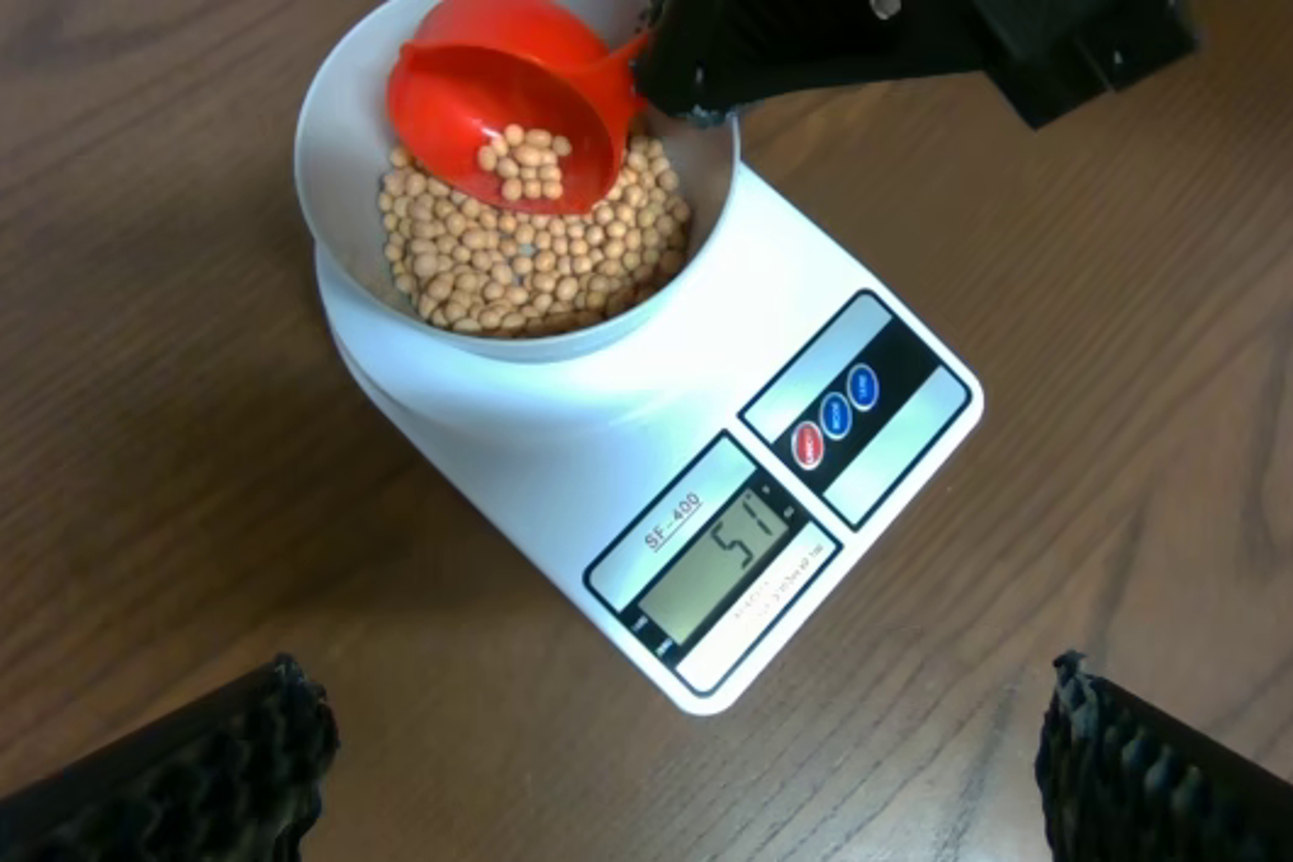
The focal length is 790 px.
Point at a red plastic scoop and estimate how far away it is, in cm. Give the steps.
Position in the image: (505, 64)
Edges: (399, 58), (623, 141)
Apparent size = √((623 - 399)² + (141 - 58)²) = 239 px
Physical size ≈ 6.1 cm
Distance from the camera = focal length · physical size / apparent size = 790 · 6.1 / 239 = 20.2 cm
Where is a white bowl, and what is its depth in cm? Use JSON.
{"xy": [342, 122], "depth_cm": 22.0}
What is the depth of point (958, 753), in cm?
26.0
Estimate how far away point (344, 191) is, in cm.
22.0
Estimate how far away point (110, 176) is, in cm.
29.4
